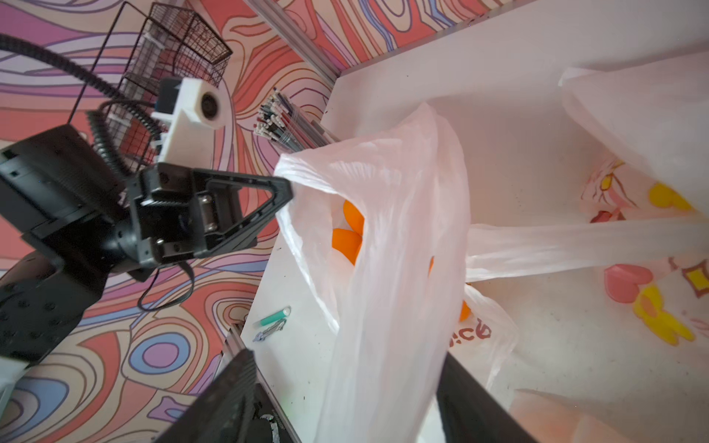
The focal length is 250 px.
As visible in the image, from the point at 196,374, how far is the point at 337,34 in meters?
0.88

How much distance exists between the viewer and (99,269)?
208 mm

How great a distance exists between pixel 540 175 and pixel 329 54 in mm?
605

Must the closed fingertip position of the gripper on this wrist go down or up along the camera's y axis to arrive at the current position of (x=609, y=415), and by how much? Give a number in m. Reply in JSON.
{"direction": "down", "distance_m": 0.093}

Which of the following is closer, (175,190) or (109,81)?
(175,190)

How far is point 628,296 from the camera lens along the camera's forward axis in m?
0.20

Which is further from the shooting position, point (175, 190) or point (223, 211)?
point (223, 211)

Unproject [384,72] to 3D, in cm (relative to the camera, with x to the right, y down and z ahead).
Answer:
(9.4, -30.8, 55.2)

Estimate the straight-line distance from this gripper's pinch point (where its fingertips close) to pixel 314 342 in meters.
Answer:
0.39

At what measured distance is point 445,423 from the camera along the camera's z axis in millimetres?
87

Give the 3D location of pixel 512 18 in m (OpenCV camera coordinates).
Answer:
(0.253, -0.280, 0.367)

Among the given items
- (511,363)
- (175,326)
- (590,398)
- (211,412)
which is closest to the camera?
(211,412)

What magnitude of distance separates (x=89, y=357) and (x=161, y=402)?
19.8cm

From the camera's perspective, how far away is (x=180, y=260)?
0.19 metres

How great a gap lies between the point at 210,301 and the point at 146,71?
19.32 inches

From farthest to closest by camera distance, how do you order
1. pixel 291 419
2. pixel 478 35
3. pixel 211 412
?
pixel 291 419 → pixel 478 35 → pixel 211 412

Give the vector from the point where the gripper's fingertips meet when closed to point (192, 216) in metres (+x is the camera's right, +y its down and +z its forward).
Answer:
(-0.122, -0.054, 0.105)

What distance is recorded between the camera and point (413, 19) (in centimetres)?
49.8

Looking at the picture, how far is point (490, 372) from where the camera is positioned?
248mm

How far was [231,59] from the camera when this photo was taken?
1.913 feet

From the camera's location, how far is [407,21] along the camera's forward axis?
507mm

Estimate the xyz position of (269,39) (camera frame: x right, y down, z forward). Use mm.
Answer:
(-183, -427, 625)

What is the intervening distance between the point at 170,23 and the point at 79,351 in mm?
638

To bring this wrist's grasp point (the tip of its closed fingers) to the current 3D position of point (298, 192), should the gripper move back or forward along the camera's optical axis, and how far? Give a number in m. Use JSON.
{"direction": "forward", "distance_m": 0.119}

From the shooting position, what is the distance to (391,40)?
563 millimetres

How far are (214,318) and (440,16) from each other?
2.689 feet
